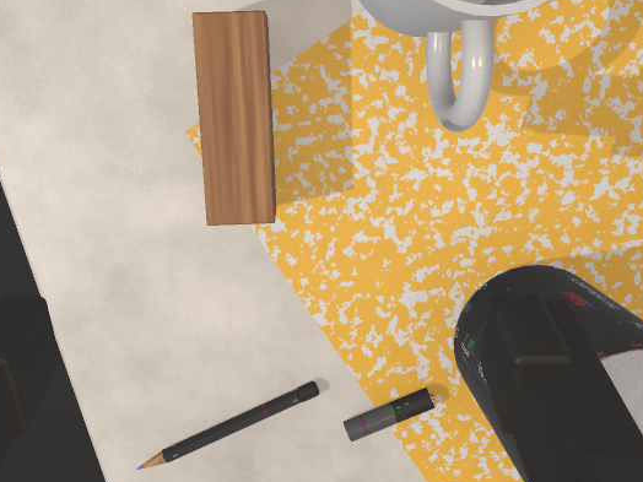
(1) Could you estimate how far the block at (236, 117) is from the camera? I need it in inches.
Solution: 10.2
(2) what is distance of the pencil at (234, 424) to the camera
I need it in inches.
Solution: 12.8
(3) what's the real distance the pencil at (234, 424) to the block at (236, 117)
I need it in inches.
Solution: 6.0
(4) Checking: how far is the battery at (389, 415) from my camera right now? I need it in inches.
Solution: 12.7
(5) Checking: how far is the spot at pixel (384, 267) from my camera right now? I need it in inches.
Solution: 12.4
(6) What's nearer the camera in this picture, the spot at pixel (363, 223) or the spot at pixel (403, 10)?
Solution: spot at pixel (403, 10)
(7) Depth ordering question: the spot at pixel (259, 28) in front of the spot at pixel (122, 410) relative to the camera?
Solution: yes
